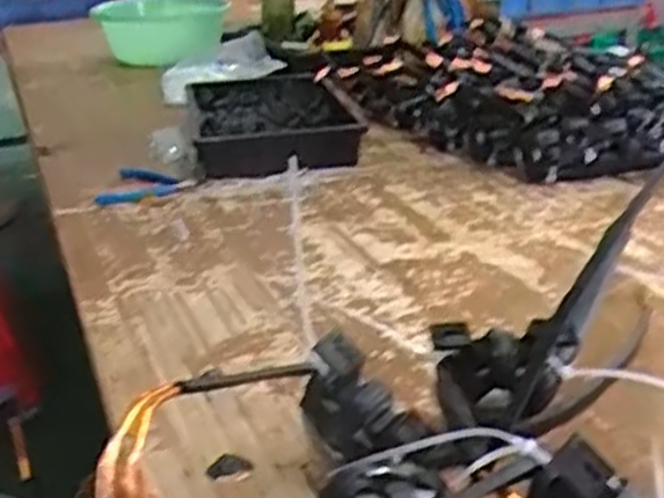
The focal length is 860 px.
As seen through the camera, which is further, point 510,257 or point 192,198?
point 192,198

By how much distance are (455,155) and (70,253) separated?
0.571 meters

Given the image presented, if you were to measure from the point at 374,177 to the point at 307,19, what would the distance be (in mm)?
930

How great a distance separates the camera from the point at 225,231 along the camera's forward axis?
3.304 feet

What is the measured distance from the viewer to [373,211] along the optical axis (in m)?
1.058

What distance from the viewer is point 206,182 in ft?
3.787

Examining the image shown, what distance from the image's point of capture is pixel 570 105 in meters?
1.126

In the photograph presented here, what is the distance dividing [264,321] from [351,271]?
14.7 cm

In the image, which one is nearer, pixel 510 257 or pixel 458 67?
pixel 510 257

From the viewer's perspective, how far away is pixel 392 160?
4.105ft

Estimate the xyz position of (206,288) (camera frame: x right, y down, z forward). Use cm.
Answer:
(-12.8, 4.1, 87.2)

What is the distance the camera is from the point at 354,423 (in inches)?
22.08

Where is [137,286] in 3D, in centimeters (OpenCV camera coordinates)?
(-20.1, 3.9, 87.8)

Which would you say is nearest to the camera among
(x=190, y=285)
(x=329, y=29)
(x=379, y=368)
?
(x=379, y=368)

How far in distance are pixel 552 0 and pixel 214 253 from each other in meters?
1.741

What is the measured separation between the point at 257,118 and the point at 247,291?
1.803 ft

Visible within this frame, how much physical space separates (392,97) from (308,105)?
0.156 meters

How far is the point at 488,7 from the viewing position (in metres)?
1.860

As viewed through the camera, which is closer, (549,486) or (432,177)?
(549,486)

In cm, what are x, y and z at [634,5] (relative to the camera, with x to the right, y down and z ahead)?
(84.4, -68.1, 243.1)

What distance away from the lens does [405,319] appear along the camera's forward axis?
2.631 ft

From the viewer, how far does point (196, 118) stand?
1356mm

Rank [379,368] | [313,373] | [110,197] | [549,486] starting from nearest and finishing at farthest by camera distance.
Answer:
[549,486]
[313,373]
[379,368]
[110,197]
